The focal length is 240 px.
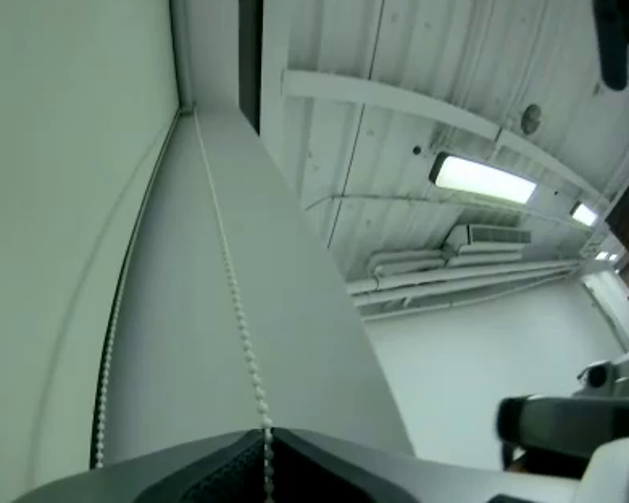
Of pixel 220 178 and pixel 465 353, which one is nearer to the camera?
pixel 220 178

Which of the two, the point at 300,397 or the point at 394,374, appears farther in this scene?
the point at 394,374

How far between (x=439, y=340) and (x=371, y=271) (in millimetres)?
1004

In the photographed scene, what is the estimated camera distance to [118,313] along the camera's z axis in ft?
0.586

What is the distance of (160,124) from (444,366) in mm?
2647

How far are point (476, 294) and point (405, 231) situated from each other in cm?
135.4

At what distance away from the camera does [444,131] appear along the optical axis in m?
1.686

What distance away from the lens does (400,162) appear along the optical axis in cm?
176.0

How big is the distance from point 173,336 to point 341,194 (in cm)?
171.8

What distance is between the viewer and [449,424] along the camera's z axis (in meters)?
1.722

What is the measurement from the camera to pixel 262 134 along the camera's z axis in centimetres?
109.6

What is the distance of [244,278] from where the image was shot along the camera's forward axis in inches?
9.23

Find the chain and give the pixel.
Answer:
[229, 271]

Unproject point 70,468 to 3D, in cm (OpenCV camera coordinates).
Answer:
(-15.2, 13.0, 6.5)

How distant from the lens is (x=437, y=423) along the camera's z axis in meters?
1.722

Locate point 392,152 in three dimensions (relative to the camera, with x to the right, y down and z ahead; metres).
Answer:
(0.540, -0.689, 1.690)

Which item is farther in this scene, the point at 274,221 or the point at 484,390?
the point at 484,390

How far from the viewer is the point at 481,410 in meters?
1.849
